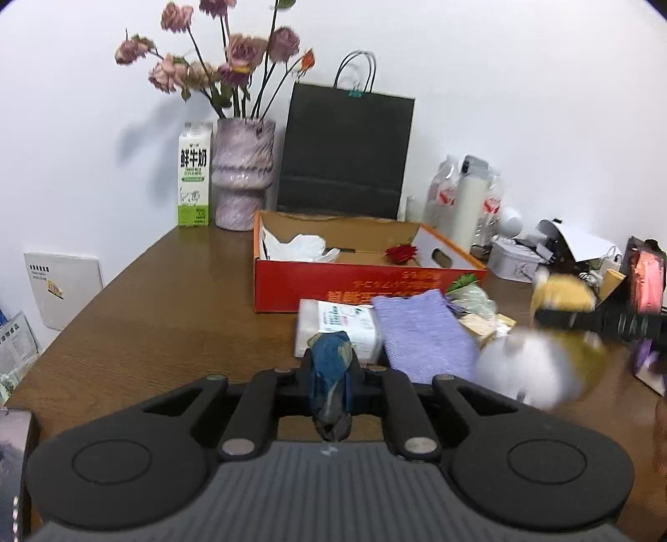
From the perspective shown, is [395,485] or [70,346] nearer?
[395,485]

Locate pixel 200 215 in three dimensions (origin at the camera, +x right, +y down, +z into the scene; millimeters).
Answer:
(-289, -141, 636)

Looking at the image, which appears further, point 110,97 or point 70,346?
point 110,97

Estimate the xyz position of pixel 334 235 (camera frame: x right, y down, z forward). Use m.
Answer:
(0.005, -0.083, 0.581)

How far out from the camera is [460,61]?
58.0 centimetres

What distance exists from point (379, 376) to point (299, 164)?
1.850 ft

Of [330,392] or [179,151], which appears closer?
[330,392]

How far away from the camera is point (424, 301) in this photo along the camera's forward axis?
354 millimetres

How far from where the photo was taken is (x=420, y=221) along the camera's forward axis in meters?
0.67

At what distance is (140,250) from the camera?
762mm

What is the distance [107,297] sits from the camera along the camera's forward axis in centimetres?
35.0

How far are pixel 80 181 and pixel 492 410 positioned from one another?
1.02 meters

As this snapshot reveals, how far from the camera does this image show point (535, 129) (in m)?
0.65

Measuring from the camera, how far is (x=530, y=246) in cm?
74.3

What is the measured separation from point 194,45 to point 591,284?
3.917ft

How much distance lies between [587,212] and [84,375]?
1.25 m

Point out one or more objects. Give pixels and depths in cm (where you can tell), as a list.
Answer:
- dark blue crumpled wad (332, 392): 10.2 cm
- milk carton (194, 175): 59.4 cm
- red flower (400, 252): 55.4 cm
- orange-red cardboard box (367, 288): 38.6 cm
- tissue pack (338, 325)
- brown table (167, 317): 33.8 cm

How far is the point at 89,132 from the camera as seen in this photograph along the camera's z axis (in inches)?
23.52
